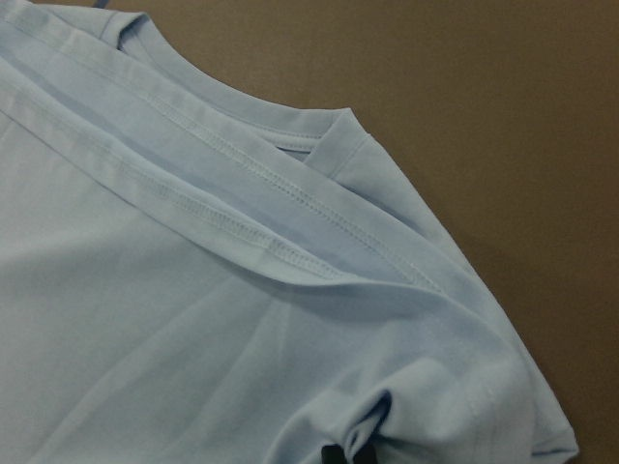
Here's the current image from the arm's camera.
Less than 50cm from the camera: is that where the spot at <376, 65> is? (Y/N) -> Y
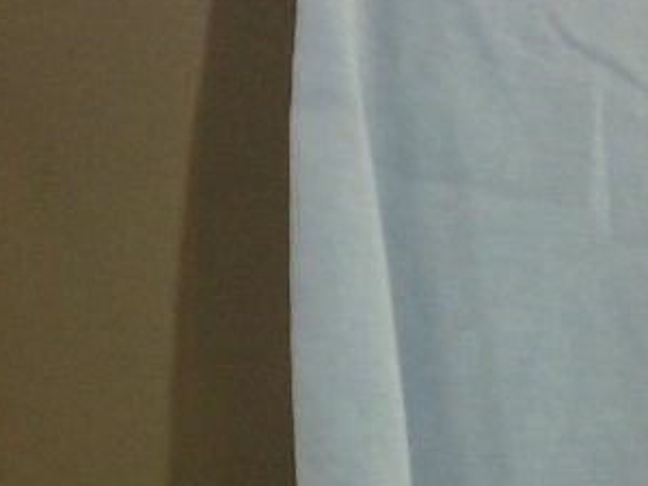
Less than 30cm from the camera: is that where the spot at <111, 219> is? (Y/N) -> Y
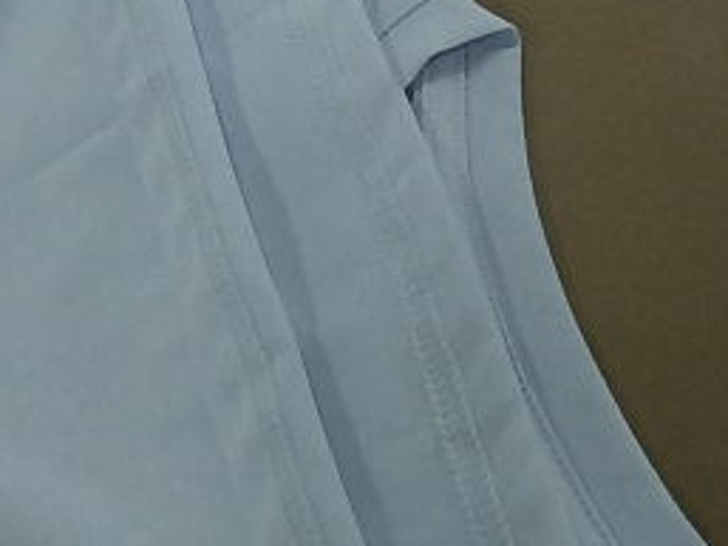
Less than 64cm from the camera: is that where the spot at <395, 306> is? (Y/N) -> Y
